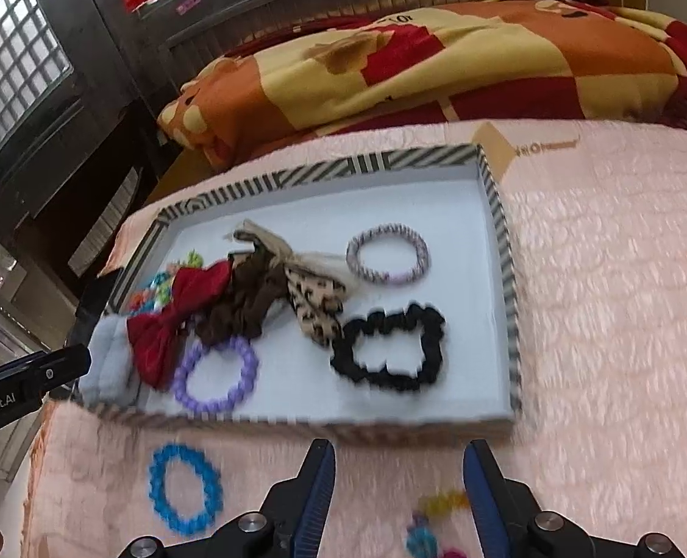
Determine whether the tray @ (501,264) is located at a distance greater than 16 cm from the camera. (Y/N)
Y
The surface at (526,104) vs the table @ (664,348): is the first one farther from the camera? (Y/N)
Y
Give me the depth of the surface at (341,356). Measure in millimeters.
That's 216 mm.
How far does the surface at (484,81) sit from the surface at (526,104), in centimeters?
approx 4.7 cm
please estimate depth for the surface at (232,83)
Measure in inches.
Somewhere near 14.7 in.
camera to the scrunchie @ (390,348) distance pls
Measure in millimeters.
About 221 mm from the camera.
